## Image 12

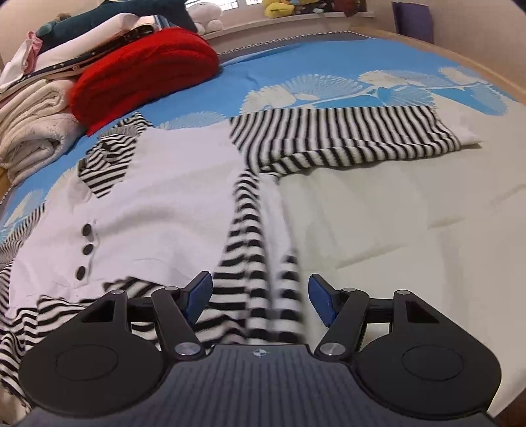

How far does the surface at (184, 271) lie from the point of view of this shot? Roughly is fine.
0.22 m
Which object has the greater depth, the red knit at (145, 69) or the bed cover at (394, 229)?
the red knit
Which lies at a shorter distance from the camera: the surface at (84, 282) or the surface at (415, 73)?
the surface at (84, 282)
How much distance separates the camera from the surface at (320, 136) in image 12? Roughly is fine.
0.32 m
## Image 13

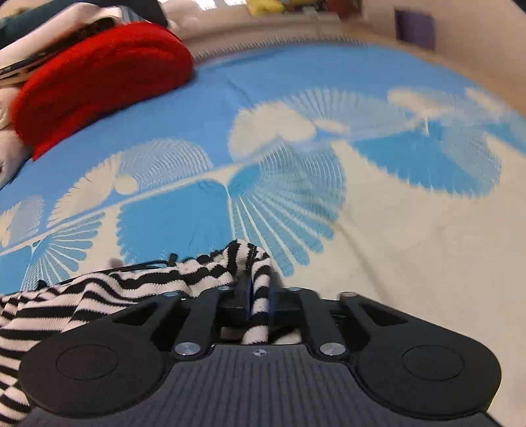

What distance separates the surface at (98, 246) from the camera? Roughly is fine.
0.24 m
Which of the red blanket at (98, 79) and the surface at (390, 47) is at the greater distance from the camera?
the surface at (390, 47)
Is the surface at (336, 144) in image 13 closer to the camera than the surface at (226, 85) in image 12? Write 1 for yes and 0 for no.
1
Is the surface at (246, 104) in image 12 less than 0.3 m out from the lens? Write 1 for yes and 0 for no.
0
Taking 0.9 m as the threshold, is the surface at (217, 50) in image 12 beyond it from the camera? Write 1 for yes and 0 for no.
1
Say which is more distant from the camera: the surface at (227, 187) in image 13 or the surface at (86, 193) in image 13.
the surface at (86, 193) in image 13
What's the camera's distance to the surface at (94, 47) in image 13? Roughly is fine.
0.40 m
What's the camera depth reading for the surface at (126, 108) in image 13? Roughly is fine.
0.57 m
